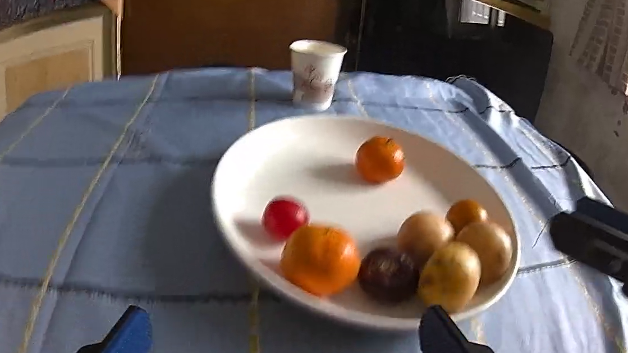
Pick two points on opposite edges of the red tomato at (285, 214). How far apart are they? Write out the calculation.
Actual size ≈ 3.0 cm
Edge pixels: (266, 229), (300, 203)
Apparent size = √((300 − 266)² + (229 − 203)²) = 43 px
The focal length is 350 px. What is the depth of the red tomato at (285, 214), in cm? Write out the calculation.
Distance from the camera = focal length × actual size ÷ apparent size = 350 × 3.0 ÷ 43 = 24.4 cm
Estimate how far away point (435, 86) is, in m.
0.568
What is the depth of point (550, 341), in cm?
20.0
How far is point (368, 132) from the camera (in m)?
0.359
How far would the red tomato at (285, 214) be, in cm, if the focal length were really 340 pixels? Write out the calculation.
Distance from the camera = focal length × actual size ÷ apparent size = 340 × 3.0 ÷ 43 = 23.7 cm
